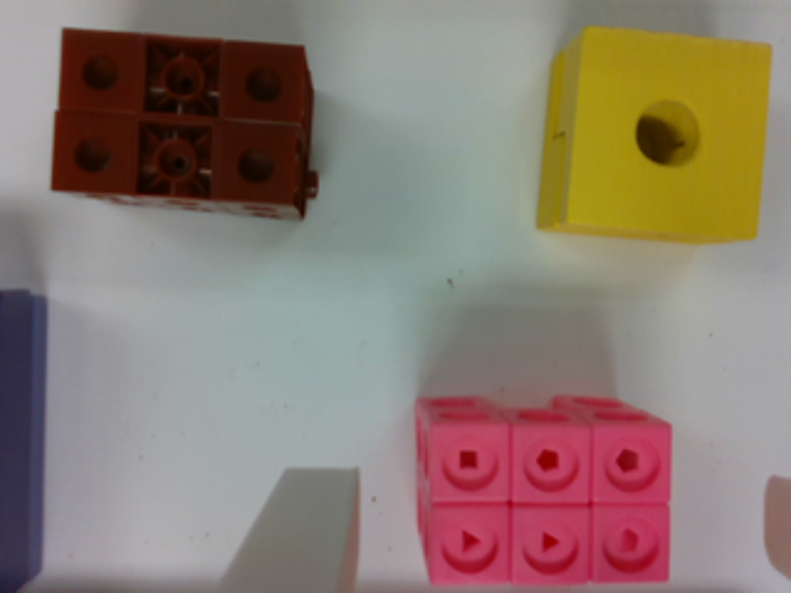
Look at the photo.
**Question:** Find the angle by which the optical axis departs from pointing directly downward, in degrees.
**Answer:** 4

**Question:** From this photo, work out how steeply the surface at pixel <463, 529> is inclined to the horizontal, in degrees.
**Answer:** 11

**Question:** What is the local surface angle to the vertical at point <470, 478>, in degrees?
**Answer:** 71

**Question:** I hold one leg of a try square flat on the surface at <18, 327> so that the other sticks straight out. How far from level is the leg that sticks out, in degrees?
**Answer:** 0

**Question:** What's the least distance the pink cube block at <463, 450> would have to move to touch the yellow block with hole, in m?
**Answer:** 0.050

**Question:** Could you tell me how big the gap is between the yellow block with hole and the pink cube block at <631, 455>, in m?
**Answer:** 0.045

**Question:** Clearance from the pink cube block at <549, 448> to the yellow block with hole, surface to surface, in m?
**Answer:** 0.047

